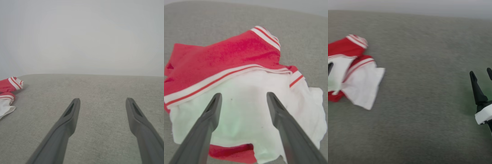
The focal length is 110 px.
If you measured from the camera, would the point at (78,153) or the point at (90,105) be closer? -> point at (78,153)
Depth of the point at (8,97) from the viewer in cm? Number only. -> 34.0
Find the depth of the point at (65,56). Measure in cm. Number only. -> 59.7
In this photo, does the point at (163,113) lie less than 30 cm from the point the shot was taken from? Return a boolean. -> True
